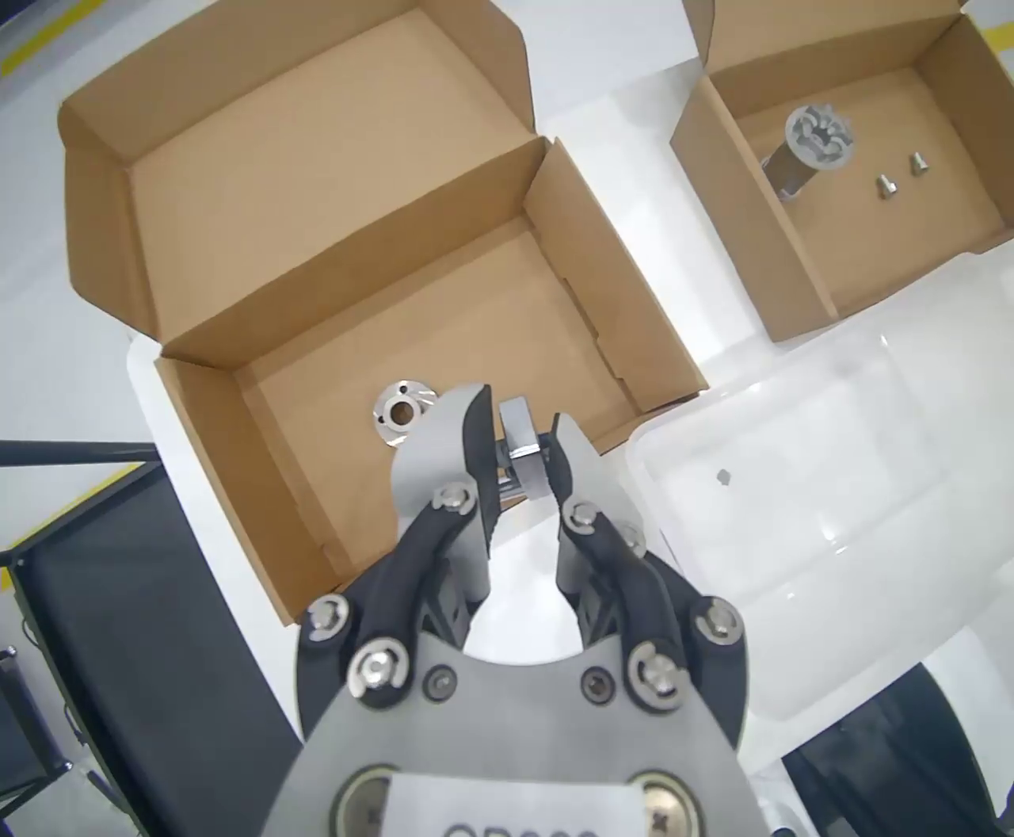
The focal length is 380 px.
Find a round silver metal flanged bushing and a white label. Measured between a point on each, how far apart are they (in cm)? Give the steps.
Round silver metal flanged bushing: at (402, 402), depth ≈ 31.2 cm
White label: at (428, 806), depth ≈ 4.6 cm
Difference in the image plane ≈ 9.6 cm
Depth difference = 31.2 − 4.6 = 26.6 cm
Straight-line distance = √(difference in the image plane² + depth difference²) = √(9.6² + 26.6²) = 28.3 cm
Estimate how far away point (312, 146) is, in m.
0.28
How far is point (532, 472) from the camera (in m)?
0.14
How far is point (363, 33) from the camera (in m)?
0.30
